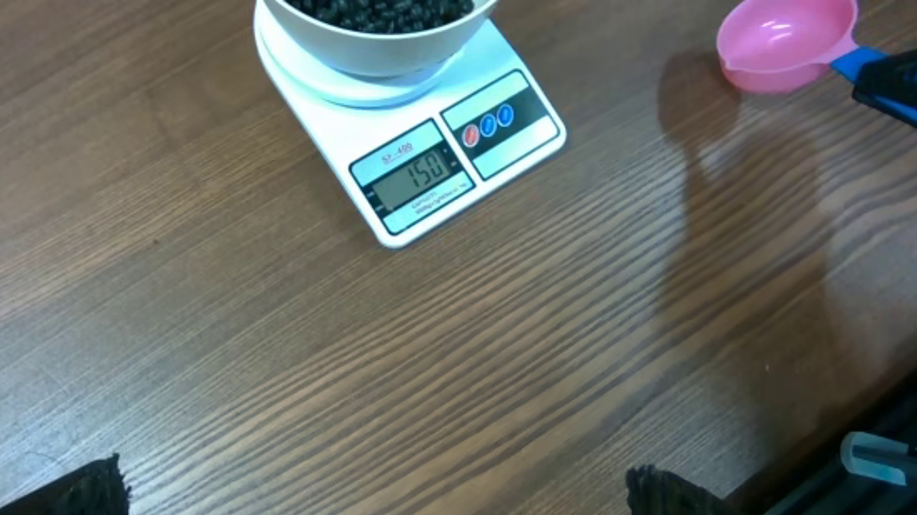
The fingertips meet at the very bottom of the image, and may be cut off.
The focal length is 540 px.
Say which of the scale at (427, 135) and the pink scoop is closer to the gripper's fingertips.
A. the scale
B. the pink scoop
A
